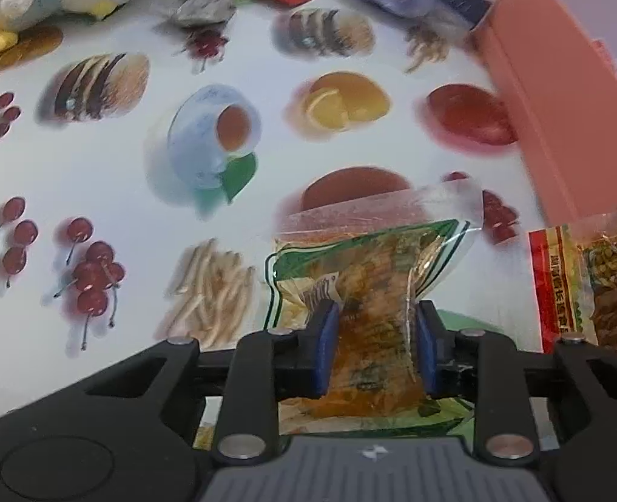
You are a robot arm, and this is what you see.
Of the spot at (393,166) and the spot at (446,317), the one nearer the lens is the spot at (446,317).
Of the spot at (520,2) and the open box near (591,116), the one nearer the lens is the open box near (591,116).
Of the spot at (139,301) and the spot at (523,93), the one nearer the lens is the spot at (139,301).
Of the spot at (276,81) and the spot at (76,359), the one nearer the lens is the spot at (76,359).
In the real scene, the open box near (591,116) and the spot at (393,166) are separated by 14 centimeters, point to point.
The spot at (523,93) and the spot at (446,317) sit about 21 centimeters from each other.
The estimated distance from the spot at (520,2) to the spot at (276,81) is 23 centimeters.
The real-world distance between the spot at (76,359) and the spot at (139,301) is approximately 5 centimeters.
